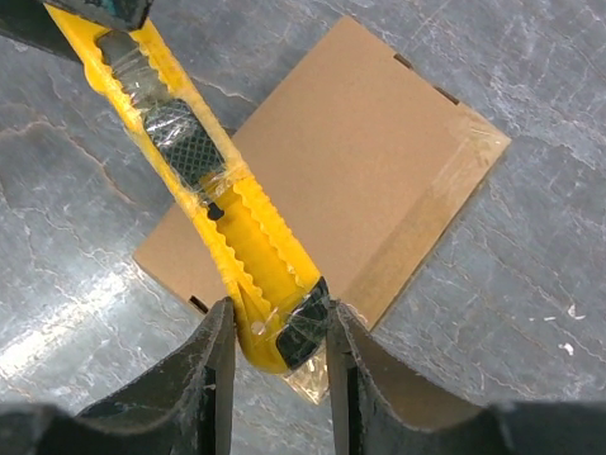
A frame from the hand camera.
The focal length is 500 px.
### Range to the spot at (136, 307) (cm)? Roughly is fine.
29 cm

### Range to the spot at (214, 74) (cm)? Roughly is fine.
33 cm

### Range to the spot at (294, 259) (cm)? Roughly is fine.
15 cm

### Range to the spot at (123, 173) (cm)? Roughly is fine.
31 cm

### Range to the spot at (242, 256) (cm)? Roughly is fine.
14 cm

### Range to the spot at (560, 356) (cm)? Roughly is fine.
33 cm

